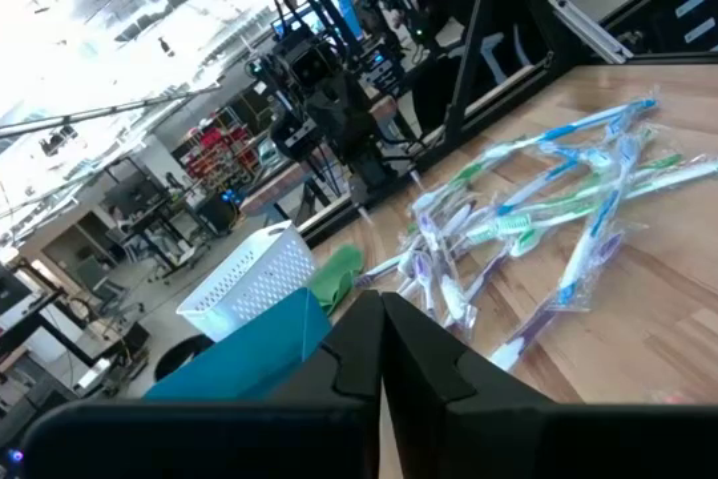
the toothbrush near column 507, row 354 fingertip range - 23.1 cm
